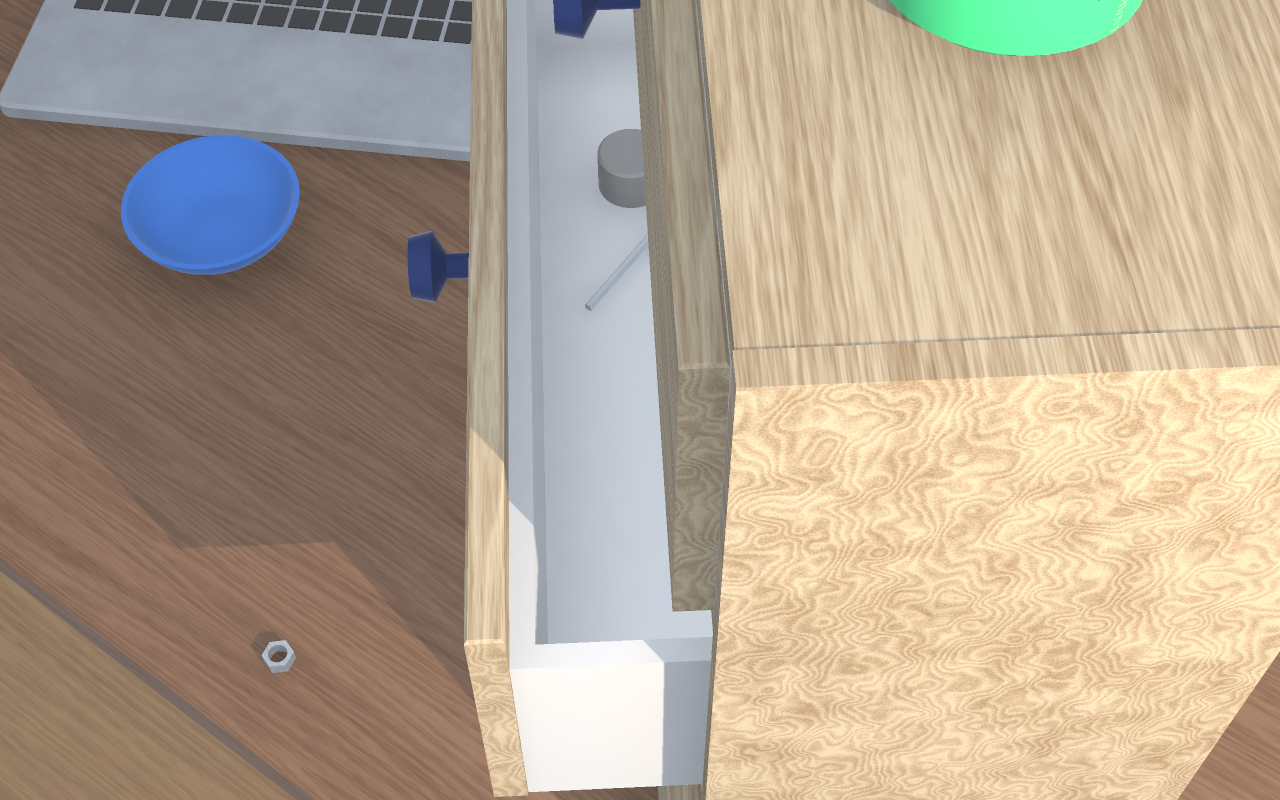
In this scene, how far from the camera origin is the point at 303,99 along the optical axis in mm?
980

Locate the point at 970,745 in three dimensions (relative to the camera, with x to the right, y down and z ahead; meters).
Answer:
(0.106, 0.111, 0.541)

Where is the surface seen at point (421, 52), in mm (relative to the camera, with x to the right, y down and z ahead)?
(-129, -206, 1002)

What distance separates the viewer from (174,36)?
1.01 meters

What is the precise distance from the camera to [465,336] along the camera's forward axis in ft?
2.94

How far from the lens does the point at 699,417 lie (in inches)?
15.99

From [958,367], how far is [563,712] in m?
0.23

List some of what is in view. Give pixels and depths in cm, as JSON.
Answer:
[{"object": "nut", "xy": [273, 650], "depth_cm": 79.0}]

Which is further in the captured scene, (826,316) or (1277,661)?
(1277,661)

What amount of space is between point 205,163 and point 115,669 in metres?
0.97

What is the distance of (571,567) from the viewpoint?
2.130ft

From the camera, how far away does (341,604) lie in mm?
807

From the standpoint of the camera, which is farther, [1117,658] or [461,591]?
[461,591]

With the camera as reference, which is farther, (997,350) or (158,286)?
(158,286)

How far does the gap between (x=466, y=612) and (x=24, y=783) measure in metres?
1.36

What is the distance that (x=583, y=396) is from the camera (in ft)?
2.28

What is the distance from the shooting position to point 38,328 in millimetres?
902

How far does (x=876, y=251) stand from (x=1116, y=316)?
0.06 m
